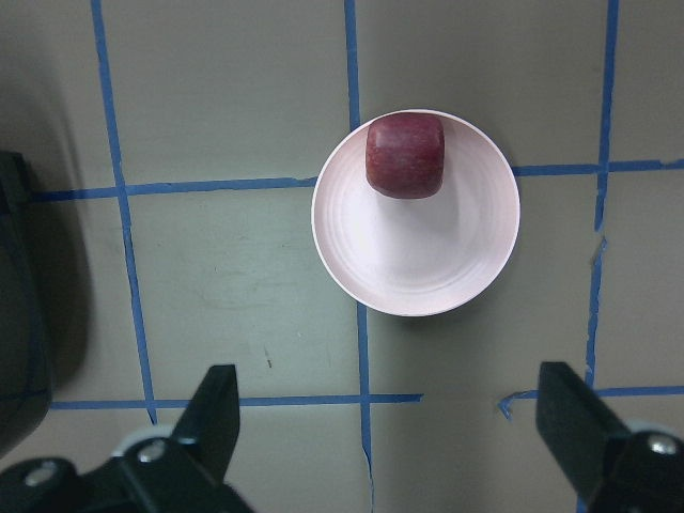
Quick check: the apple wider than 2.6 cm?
Yes

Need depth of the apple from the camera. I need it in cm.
40.8 cm

